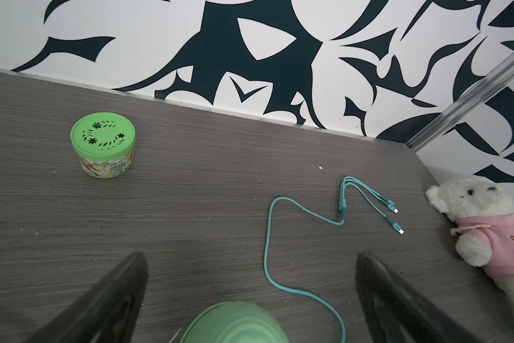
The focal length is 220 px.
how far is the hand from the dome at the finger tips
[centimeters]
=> 8.6
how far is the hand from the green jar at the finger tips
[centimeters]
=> 25.0
